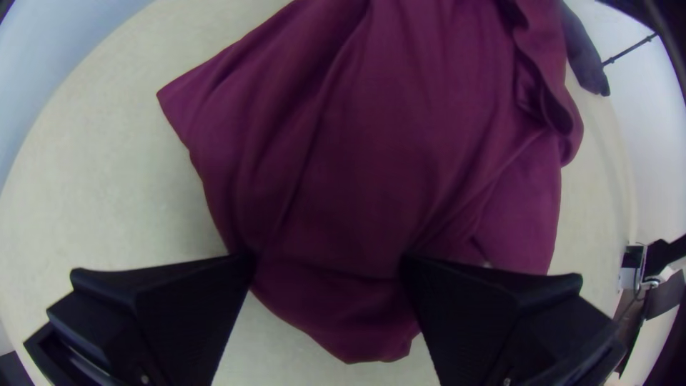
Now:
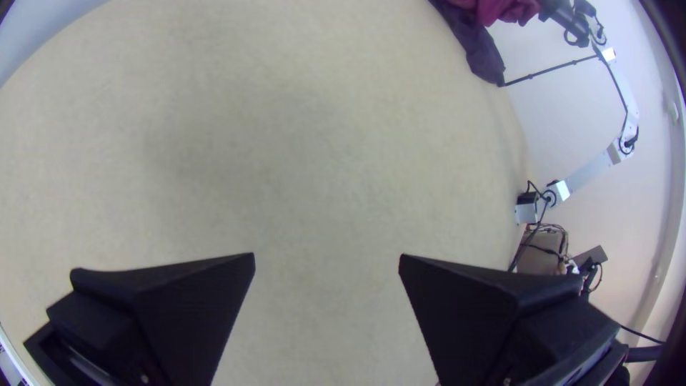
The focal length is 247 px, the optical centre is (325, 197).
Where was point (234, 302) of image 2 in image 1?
on the gripper
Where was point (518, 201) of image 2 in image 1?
[623, 263]
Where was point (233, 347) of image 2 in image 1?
out of view
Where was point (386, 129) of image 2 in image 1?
hidden
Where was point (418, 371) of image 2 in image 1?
out of view
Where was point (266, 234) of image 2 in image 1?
out of view
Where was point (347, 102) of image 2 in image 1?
hidden
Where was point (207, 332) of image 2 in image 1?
on the gripper
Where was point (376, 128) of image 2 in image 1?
hidden
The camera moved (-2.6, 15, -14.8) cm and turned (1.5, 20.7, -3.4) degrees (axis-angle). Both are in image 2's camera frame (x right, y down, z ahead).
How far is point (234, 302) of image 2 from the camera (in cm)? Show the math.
Match in image 1: it moves with the camera, so can't triangulate
Estimated depth ~ 8.4 cm
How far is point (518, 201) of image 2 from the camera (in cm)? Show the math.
Match in image 1: (623, 263)
Lens distortion: too large to triangulate
Estimated depth ~ 48.8 cm
